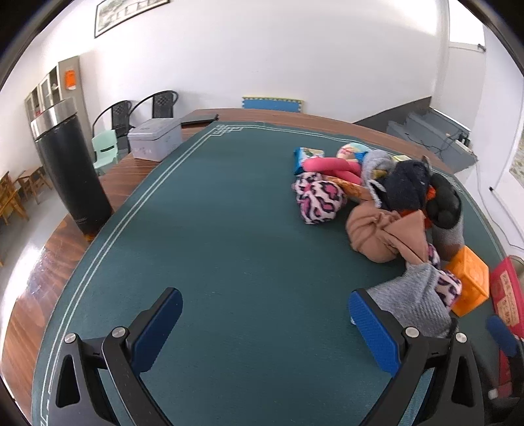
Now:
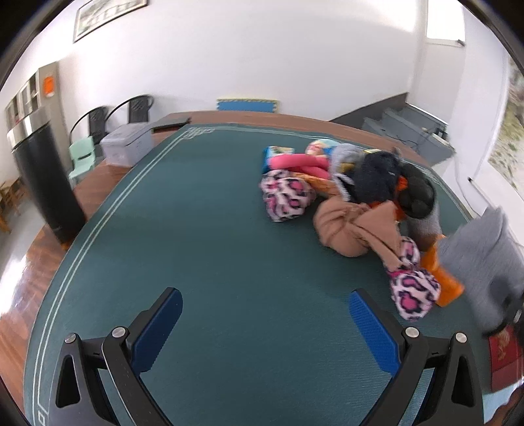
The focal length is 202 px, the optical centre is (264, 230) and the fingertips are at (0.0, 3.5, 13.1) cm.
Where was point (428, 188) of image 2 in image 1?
[455, 199]
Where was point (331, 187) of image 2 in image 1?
[363, 193]
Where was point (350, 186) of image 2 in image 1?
[382, 193]
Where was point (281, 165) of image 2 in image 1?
[314, 168]
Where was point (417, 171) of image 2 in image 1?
[444, 181]
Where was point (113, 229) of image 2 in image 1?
[140, 223]
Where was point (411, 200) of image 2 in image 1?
[438, 210]
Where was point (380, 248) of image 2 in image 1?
[409, 256]
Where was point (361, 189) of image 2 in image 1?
[393, 197]
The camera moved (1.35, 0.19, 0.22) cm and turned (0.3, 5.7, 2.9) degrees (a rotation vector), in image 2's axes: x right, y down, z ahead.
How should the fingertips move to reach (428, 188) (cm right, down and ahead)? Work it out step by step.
Same point in image 1: (455, 199)
Lens distortion: too large to triangulate
Estimated depth ≈ 14.7 cm
Right of the camera ≈ 16.1 cm
Down from the camera ≈ -4.1 cm
From the fingertips = (right, down, depth) - fingertips = (16.1, -4.1, 14.7) - (0.0, 3.5, 13.1) = (16.1, -7.6, 1.6) cm
If I closed now, would that point be between the fingertips? no
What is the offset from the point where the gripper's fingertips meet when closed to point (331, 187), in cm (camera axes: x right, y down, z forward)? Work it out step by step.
Same point in image 1: (363, 193)
Lens distortion: too large to triangulate
Estimated depth ≈ 21.8 cm
Right of the camera ≈ 7.6 cm
Down from the camera ≈ -4.9 cm
From the fingertips = (right, down, depth) - fingertips = (7.6, -4.9, 21.8) - (0.0, 3.5, 13.1) = (7.6, -8.4, 8.7) cm
If I closed now, would that point be between the fingertips? no
